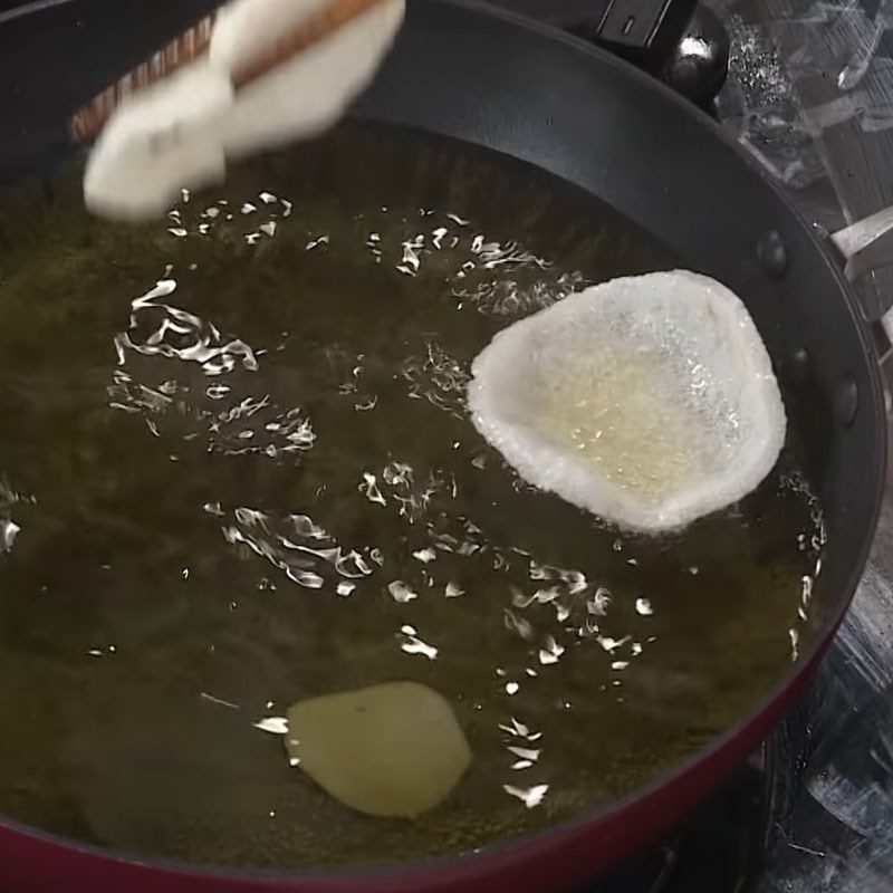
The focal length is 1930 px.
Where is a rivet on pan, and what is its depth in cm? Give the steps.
Pixel: (846, 401)
Endpoints: (845, 426), (848, 373)
Apparent size = √((848 − 845)² + (426 − 373)²) = 53 px
Actual size ≈ 1.3 cm
Distance from the camera = focal length × actual size / apparent size = 1930 × 1.3 / 53 = 47.3 cm
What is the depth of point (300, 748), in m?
0.412
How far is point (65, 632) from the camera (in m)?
0.426
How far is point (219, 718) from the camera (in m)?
0.416
